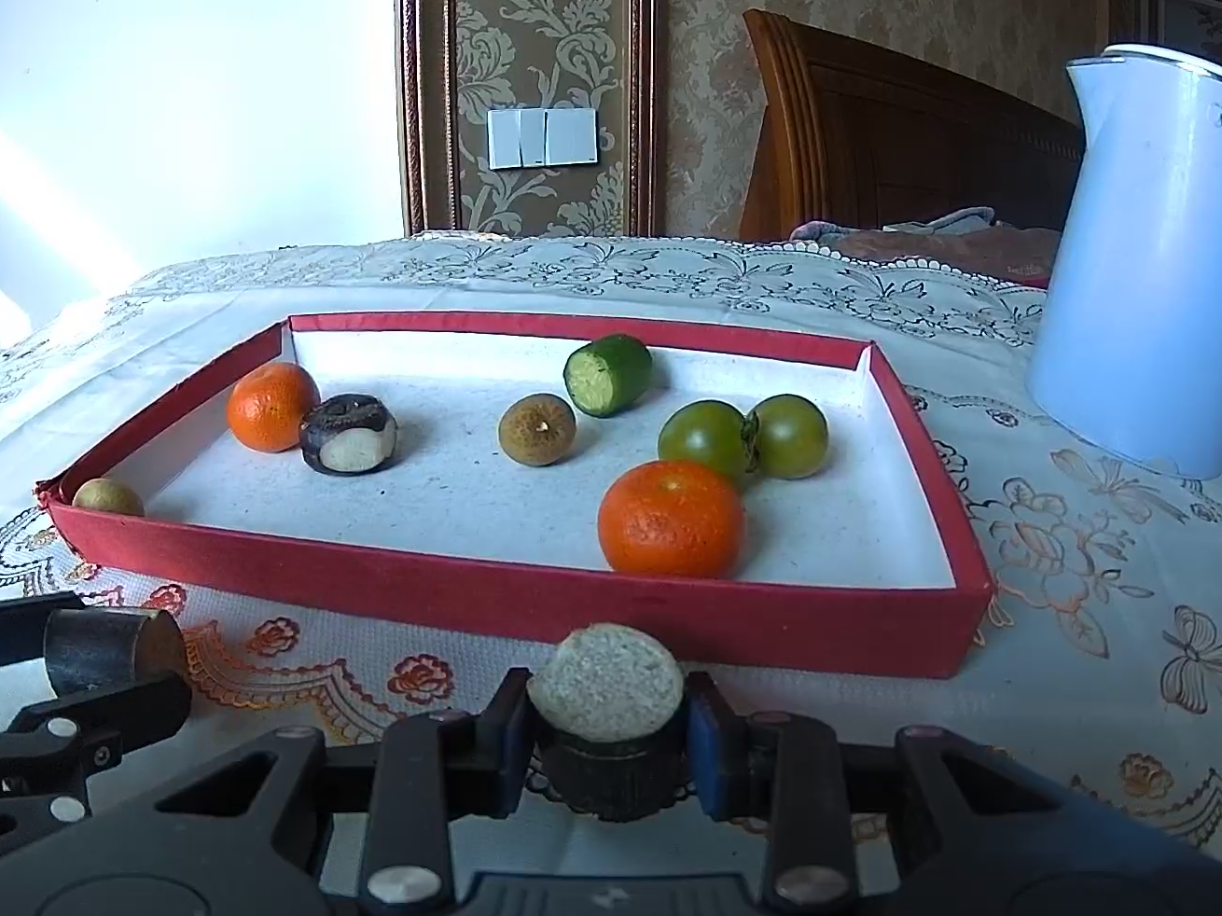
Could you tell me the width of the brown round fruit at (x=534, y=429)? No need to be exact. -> 30 mm
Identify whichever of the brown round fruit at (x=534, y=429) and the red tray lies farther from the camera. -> the brown round fruit
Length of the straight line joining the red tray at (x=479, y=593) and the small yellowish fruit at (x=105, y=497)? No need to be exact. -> 158 mm
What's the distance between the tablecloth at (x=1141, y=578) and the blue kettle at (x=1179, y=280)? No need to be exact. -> 176 mm
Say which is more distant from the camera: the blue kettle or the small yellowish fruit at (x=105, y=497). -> the blue kettle
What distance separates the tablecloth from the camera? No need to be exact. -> 214 mm
